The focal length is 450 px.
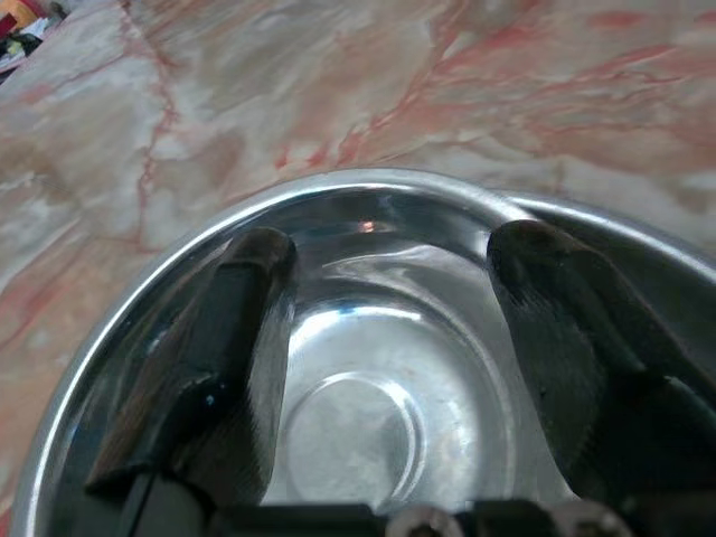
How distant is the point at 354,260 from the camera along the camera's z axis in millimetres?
152

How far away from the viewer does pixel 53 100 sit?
0.46m

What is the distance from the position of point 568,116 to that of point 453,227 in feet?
0.40

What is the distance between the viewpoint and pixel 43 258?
27.9cm

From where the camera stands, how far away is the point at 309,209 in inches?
5.83

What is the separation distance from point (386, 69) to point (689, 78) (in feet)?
0.53

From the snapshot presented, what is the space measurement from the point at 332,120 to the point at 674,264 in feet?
0.66

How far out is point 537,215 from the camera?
0.13 meters

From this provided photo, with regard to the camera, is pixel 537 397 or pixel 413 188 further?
pixel 413 188

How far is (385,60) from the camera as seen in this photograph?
293 mm

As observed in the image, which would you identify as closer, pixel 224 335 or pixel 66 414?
pixel 224 335

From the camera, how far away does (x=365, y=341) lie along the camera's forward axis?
0.15 m

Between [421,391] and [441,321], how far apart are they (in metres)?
0.02

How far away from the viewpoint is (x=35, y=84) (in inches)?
20.30

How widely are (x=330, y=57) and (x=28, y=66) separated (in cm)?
48.5

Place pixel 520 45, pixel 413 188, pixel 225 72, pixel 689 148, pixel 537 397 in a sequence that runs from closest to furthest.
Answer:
pixel 537 397, pixel 413 188, pixel 689 148, pixel 520 45, pixel 225 72

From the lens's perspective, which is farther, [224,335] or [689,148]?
[689,148]

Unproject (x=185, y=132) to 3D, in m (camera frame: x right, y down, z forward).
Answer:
(-0.121, -0.093, 0.320)

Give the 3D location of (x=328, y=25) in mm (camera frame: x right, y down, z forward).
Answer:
(-21, -188, 355)

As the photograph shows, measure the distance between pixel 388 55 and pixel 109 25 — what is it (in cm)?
46.5

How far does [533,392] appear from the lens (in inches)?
3.30

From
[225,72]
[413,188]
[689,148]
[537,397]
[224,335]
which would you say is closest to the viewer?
[224,335]

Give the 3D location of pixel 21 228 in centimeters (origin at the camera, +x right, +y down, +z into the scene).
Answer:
(-23.0, -2.4, 31.1)
